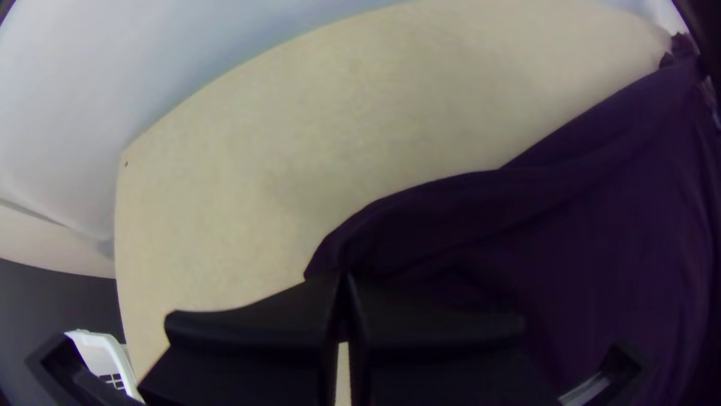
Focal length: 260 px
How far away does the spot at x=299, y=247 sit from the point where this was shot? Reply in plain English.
Judging by eye, the spot at x=299, y=247 is 15.8 cm from the camera.
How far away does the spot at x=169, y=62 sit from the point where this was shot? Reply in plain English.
Judging by eye, the spot at x=169, y=62 is 19.2 cm from the camera.
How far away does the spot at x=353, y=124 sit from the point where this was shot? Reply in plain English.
Judging by eye, the spot at x=353, y=124 is 16.8 cm from the camera.
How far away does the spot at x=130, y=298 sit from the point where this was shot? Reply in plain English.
Judging by eye, the spot at x=130, y=298 is 19.7 cm from the camera.
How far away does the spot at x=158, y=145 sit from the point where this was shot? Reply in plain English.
Judging by eye, the spot at x=158, y=145 is 23.2 cm from the camera.
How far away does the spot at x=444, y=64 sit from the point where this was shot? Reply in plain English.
Judging by eye, the spot at x=444, y=64 is 16.2 cm from the camera.
